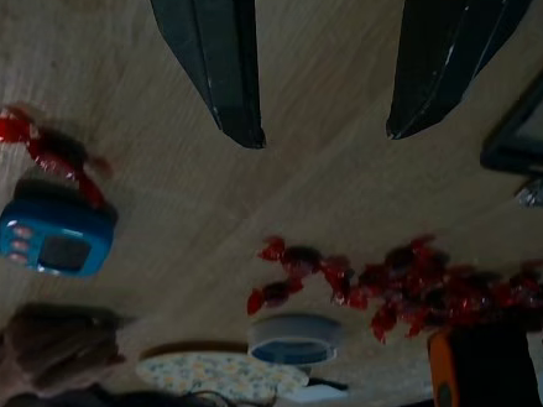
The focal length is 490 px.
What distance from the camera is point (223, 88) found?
3.07 inches

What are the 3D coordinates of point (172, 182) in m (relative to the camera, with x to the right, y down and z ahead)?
(-0.050, -0.011, 0.253)

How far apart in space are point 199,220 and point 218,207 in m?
0.020

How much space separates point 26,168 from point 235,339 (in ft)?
0.895

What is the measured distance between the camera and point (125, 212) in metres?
0.278

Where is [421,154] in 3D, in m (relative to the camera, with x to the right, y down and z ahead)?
(0.070, -0.023, 0.227)

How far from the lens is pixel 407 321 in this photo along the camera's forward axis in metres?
0.381

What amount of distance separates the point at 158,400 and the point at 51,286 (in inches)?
13.38

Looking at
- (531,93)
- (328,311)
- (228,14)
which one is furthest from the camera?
(328,311)

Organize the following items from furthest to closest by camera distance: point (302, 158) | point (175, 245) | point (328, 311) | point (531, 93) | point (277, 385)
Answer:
1. point (277, 385)
2. point (328, 311)
3. point (175, 245)
4. point (302, 158)
5. point (531, 93)

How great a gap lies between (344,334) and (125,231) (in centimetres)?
23.0

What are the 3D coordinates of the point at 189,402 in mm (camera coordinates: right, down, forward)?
(-108, 264, 656)

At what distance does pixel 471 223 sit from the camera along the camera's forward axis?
0.911 ft

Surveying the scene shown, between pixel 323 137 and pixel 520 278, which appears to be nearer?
pixel 323 137

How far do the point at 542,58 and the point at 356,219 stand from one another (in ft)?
0.420

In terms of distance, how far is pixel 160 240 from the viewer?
12.03 inches

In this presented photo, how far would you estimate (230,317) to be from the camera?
0.411 meters

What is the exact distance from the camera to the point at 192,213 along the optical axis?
278 millimetres

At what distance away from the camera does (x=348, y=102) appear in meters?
0.201

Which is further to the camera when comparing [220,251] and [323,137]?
[220,251]

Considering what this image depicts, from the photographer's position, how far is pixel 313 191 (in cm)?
25.5

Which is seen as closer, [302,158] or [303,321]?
[302,158]

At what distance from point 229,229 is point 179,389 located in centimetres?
37.7
